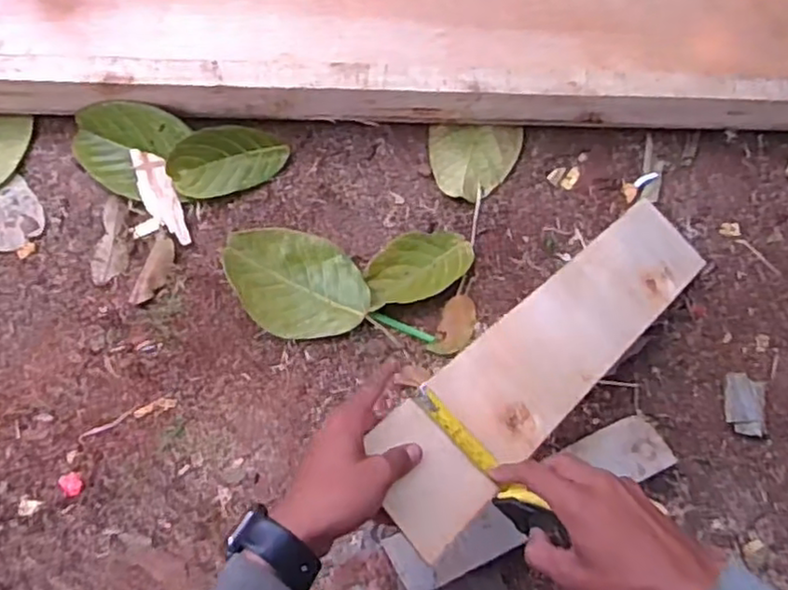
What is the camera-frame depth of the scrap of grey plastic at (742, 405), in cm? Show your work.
Edges: (744, 373), (746, 437)
Physical size parallel to the image plane ≈ 6.7 cm
Size in pixels = √((746 - 744)² + (437 - 373)²) = 64 px
Focal length ≈ 670 px
Depth = focal length × physical size / size in pixels = 670 × 6.7 / 64 = 70.1 cm
